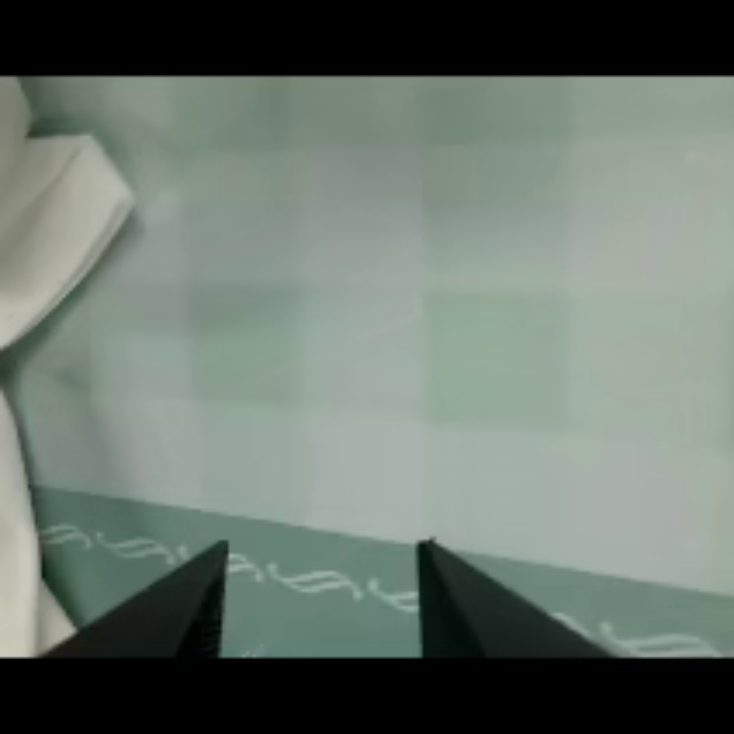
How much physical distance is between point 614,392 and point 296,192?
10.7 centimetres

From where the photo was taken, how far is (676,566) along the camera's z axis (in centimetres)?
22.0

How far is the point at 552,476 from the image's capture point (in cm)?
22.7

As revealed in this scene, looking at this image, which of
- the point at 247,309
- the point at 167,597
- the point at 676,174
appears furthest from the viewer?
the point at 247,309

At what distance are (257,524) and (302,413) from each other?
0.043 m

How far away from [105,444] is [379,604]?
11.1cm

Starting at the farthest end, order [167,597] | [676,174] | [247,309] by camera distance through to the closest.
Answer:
[247,309]
[676,174]
[167,597]

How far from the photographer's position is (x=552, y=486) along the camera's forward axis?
22.8cm

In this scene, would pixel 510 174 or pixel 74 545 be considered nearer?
pixel 510 174

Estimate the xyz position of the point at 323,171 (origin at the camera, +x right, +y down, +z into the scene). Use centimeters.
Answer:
(-1.3, -5.7, 23.3)

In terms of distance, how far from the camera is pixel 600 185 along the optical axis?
0.693 feet

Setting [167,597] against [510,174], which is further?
[510,174]

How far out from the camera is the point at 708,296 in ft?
0.681

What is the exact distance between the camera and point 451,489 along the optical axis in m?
0.238

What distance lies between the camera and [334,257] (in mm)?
237

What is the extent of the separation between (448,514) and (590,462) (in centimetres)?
4.4

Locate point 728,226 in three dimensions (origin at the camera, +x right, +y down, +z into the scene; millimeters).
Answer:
(88, -34, 204)

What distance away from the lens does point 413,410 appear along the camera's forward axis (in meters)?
0.237

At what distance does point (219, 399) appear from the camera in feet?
0.847

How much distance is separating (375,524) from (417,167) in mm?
108

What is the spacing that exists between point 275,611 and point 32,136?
0.178 m

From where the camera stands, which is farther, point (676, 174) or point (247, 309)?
point (247, 309)

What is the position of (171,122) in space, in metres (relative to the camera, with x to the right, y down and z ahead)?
(-0.060, -0.075, 0.245)
